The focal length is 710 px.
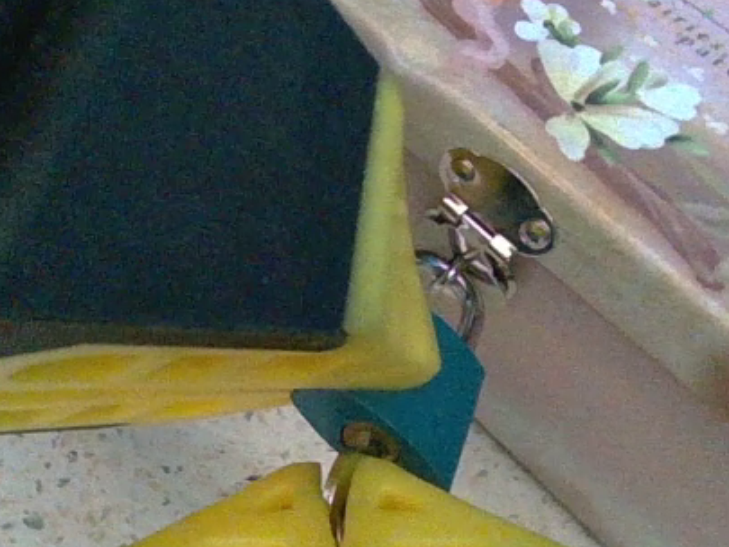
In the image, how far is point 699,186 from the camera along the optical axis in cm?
11.4

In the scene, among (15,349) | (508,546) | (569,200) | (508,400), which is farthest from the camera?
(508,400)

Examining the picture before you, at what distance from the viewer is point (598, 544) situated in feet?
0.562

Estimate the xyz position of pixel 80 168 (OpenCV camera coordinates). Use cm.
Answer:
(-2.0, -0.8, 4.9)

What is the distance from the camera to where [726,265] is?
107 millimetres

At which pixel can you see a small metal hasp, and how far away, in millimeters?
[494,216], 120 millimeters

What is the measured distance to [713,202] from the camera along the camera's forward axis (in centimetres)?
11.3

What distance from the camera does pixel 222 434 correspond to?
16.9cm

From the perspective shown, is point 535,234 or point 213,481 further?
point 213,481

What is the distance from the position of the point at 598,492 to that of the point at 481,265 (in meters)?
0.064

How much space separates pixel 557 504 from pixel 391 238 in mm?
124

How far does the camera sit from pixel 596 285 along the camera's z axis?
11.3 centimetres

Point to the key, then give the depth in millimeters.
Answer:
[342,475], 88 millimeters

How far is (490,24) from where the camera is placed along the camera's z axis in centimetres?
12.4

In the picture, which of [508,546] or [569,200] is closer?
[508,546]

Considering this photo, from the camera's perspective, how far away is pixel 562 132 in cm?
11.4

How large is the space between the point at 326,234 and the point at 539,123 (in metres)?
0.061

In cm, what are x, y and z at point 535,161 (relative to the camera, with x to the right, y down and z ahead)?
(2.7, -1.8, 11.0)
